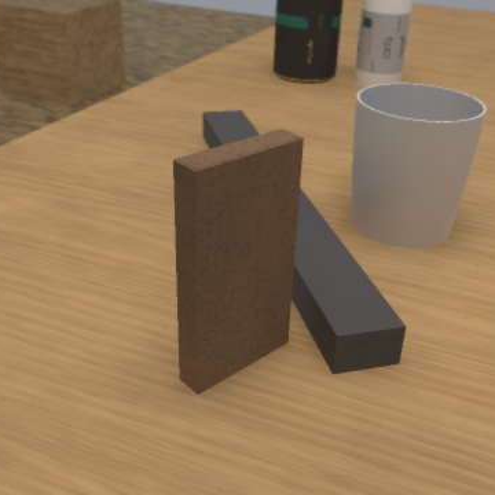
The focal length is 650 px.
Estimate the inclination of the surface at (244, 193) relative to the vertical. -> 0°
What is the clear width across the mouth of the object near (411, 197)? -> 6.7 cm
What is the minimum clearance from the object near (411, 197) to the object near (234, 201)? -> 10.3 cm
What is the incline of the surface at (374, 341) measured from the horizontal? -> 90°
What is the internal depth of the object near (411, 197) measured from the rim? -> 7.5 cm
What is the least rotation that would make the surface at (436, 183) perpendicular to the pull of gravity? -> 86°
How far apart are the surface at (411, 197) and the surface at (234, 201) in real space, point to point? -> 15.2 cm
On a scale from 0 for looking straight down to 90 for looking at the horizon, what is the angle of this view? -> 60°
